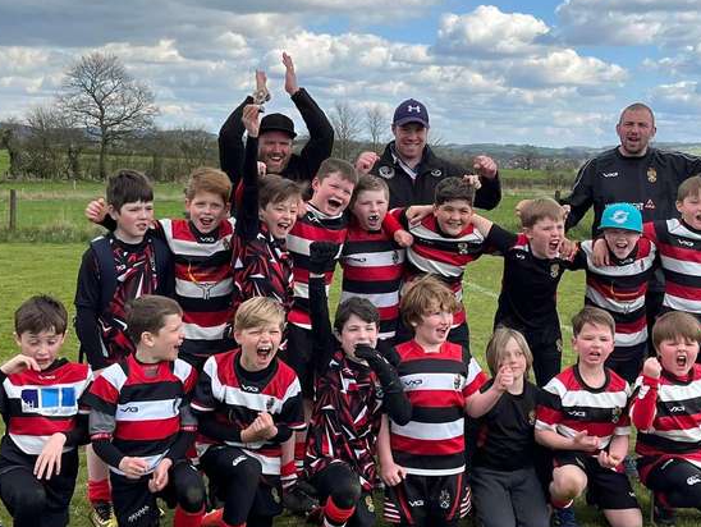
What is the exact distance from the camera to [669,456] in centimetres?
519

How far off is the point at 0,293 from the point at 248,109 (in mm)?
10923

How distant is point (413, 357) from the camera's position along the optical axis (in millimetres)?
5045

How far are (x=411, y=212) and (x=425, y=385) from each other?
1.28 metres

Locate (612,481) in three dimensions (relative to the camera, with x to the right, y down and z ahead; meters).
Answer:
(1.61, 1.34, 5.15)

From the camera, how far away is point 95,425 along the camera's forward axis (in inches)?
171

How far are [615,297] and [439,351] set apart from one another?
146 centimetres

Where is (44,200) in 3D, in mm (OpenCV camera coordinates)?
(-12442, -2589, 35127)

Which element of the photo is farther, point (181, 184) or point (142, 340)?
point (181, 184)

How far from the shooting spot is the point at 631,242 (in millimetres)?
5536

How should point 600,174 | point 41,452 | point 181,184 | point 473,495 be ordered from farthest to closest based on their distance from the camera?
point 181,184, point 600,174, point 473,495, point 41,452

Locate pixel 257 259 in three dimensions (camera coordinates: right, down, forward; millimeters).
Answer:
(-549, -27, 5060)

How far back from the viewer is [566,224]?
236 inches

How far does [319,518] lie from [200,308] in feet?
4.87

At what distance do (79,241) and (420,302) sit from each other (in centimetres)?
1929

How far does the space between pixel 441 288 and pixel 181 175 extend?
4043 centimetres

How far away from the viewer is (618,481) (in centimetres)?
515

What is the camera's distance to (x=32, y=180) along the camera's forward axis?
161 ft

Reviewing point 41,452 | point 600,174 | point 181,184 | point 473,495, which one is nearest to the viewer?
point 41,452

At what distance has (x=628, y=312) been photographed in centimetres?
573

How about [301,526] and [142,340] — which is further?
[301,526]

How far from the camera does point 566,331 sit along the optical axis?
12057 mm

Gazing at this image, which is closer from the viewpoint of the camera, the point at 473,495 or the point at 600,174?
the point at 473,495
